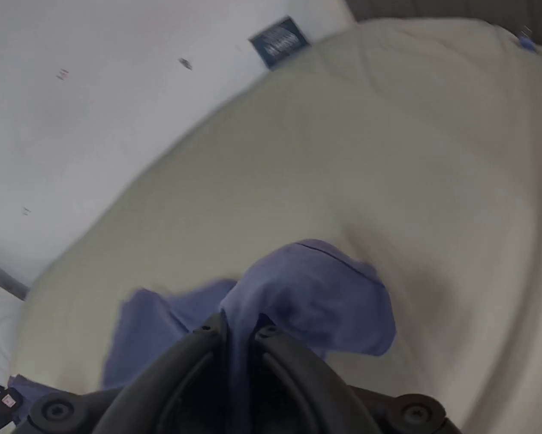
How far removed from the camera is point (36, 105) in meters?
0.523

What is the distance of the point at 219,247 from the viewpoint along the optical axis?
324 mm

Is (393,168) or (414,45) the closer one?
(393,168)

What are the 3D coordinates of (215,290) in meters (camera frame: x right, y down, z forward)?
(-0.062, 0.084, 0.263)

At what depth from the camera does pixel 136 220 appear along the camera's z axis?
0.541 m

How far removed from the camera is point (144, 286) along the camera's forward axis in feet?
1.180

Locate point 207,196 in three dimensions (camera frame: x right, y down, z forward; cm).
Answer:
(-11.1, -3.5, 41.7)

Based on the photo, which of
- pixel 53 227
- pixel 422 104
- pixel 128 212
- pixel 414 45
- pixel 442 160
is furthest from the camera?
pixel 53 227

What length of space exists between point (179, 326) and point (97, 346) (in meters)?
0.242

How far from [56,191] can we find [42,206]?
0.129m

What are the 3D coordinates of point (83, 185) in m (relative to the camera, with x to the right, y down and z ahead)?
(-0.743, -0.123, 0.773)

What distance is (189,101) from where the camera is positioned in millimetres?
741

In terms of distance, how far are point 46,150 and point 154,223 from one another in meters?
0.675

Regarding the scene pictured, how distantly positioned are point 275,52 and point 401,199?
29.43 inches

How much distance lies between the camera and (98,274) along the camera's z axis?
48.4 centimetres

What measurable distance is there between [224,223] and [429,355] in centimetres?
29.9

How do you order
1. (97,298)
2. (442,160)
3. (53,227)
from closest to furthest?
1. (442,160)
2. (97,298)
3. (53,227)

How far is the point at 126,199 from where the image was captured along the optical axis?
70.1cm

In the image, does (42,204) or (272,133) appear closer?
(272,133)

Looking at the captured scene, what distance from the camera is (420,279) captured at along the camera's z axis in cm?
17.9

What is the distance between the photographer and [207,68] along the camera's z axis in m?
0.693

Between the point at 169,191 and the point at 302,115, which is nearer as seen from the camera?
the point at 302,115

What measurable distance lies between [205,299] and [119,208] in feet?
1.973
